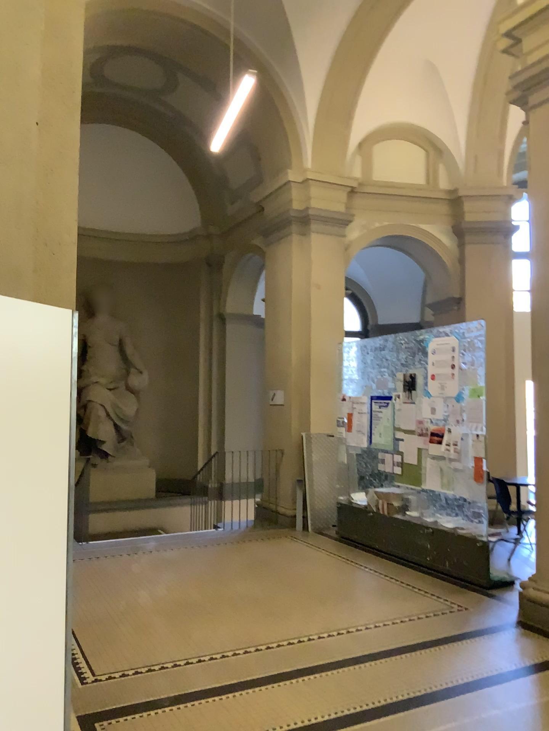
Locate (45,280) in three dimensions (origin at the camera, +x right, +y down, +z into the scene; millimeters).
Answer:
(-922, -315, 2471)

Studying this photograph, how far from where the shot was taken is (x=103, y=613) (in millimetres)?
4551

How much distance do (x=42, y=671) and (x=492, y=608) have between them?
3928 mm

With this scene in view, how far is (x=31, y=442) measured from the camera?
1.90 meters

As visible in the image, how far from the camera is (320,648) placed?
13.3 ft

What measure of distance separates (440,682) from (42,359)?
3.03m

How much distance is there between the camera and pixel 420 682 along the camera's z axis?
357 centimetres

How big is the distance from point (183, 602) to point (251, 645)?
102 centimetres

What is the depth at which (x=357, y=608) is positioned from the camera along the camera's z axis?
4.89 m

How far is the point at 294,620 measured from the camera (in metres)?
4.58

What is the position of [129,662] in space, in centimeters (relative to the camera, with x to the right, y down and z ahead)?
(-89, 187, 373)

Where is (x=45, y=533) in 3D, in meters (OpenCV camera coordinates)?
(-0.73, 0.57, 1.95)

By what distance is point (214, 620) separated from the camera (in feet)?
14.9

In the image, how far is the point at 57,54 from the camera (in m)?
2.65

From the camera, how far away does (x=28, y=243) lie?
2.43 metres
